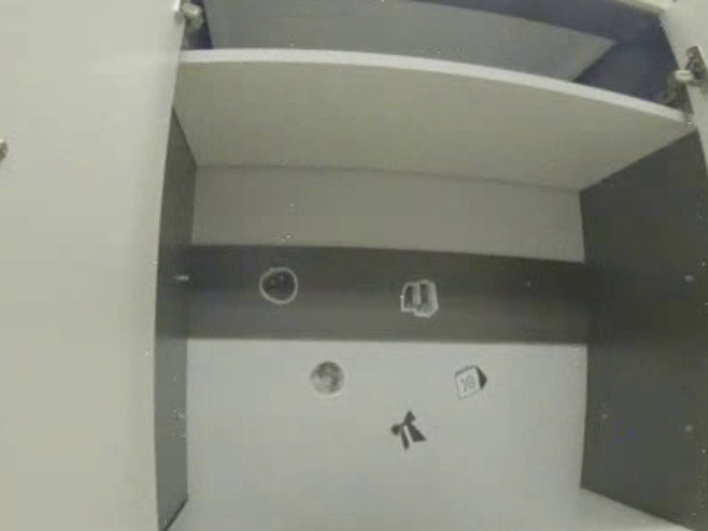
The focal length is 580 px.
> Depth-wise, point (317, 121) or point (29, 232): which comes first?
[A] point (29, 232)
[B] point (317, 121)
[A] point (29, 232)
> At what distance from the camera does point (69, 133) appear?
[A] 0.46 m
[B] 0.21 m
[B] 0.21 m
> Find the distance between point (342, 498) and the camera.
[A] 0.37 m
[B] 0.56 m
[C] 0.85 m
[B] 0.56 m
